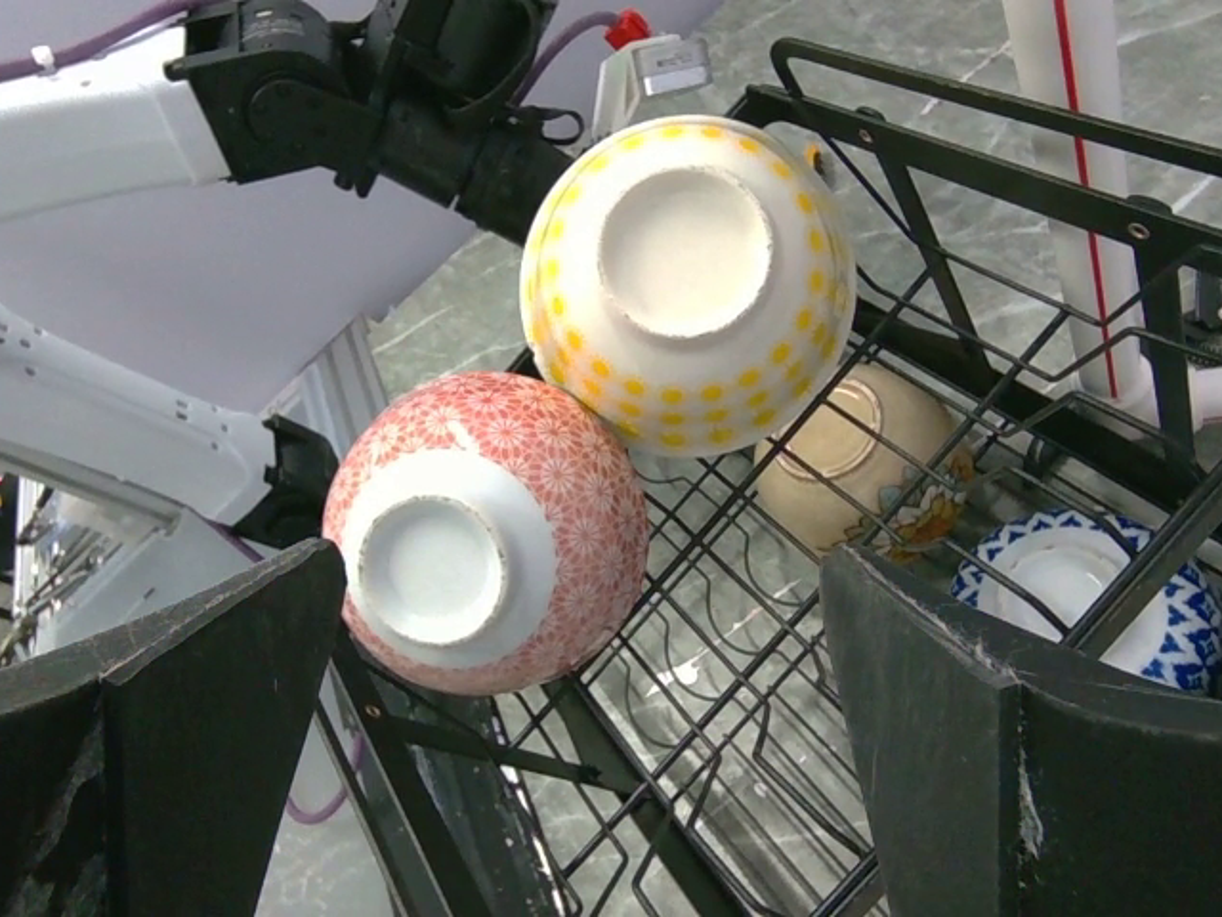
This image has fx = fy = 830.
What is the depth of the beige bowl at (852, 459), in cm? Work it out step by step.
Actual span: about 9.5 cm
Edges: (816, 550), (936, 402)
Span in the image = sqrt((936 - 816)^2 + (550 - 402)^2) = 191 px
Distance from the camera = focal length * actual span / span in the image = 830 * 9.5 / 191 = 41.3 cm
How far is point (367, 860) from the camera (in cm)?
56.2
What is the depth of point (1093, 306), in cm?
31.9
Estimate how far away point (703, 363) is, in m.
0.254
